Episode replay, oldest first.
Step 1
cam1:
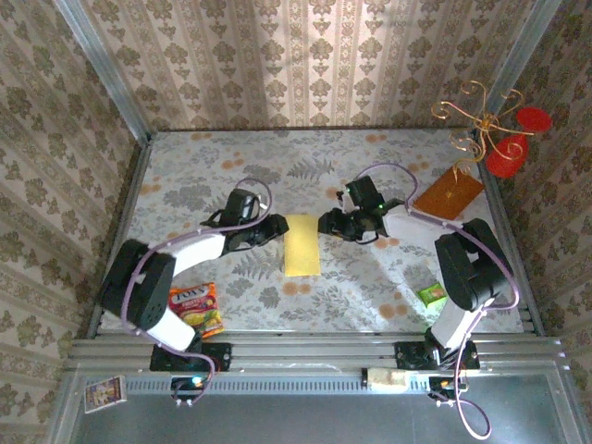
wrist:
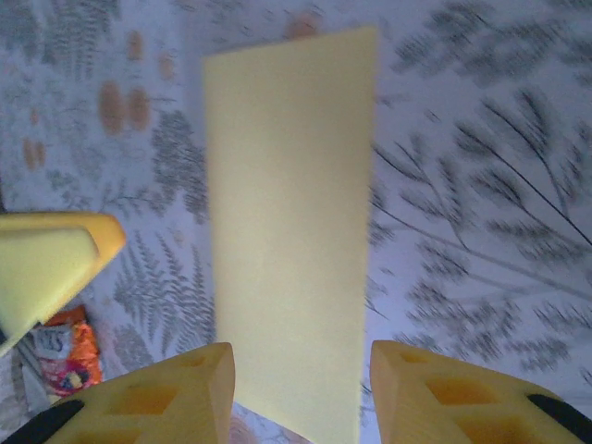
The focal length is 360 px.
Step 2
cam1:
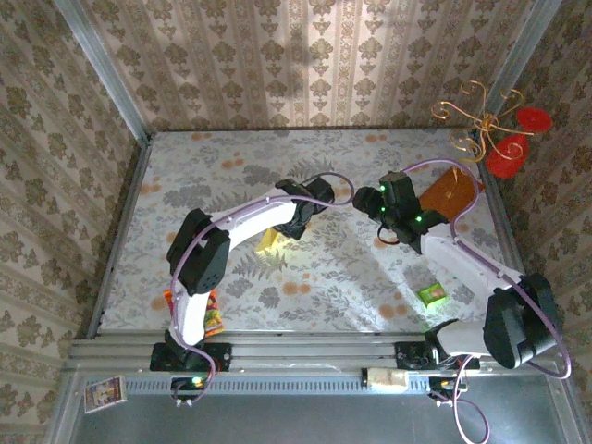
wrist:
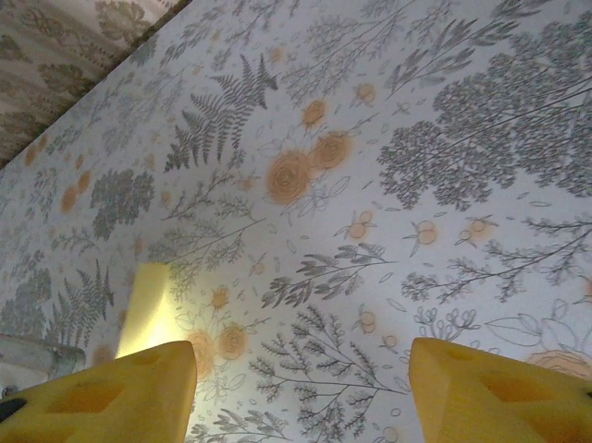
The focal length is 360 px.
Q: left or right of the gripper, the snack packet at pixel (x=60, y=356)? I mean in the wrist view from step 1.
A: left
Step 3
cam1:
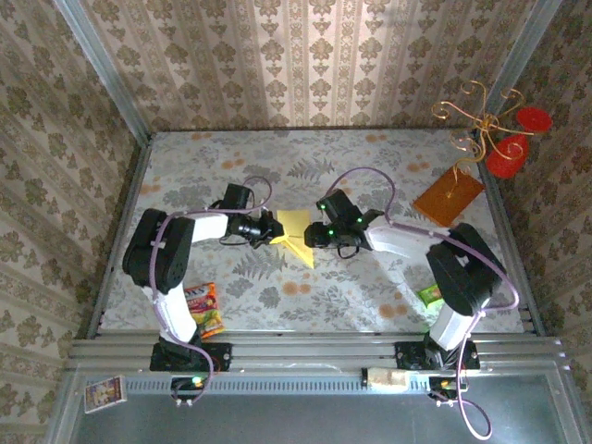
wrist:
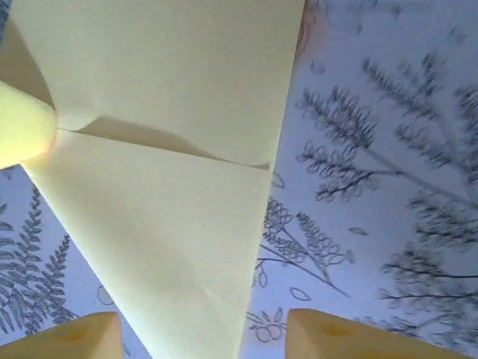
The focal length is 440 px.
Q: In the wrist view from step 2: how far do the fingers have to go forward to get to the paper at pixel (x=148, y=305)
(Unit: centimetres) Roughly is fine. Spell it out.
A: twenty-two centimetres
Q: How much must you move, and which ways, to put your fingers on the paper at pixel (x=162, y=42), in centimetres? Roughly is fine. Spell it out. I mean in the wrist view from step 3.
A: left: one centimetre, up: five centimetres, forward: nine centimetres
